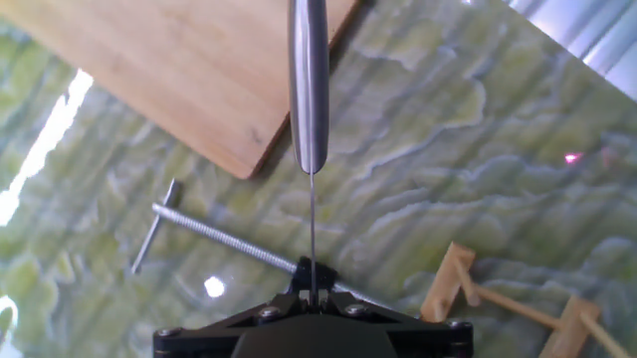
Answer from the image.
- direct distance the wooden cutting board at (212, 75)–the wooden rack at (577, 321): 39.9 cm
